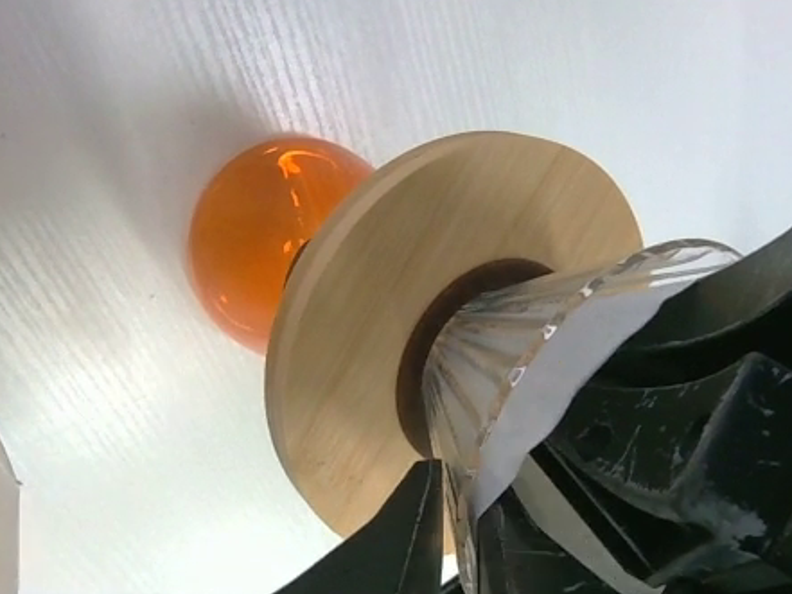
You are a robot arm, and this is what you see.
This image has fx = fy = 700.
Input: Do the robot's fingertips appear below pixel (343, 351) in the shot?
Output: Yes.
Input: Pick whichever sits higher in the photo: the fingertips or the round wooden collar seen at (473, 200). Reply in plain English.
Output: The round wooden collar seen at (473, 200) is higher in the photo.
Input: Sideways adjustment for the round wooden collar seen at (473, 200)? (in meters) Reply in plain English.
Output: Maybe 0.003 m right.
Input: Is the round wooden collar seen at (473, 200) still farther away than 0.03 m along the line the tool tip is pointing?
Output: Yes
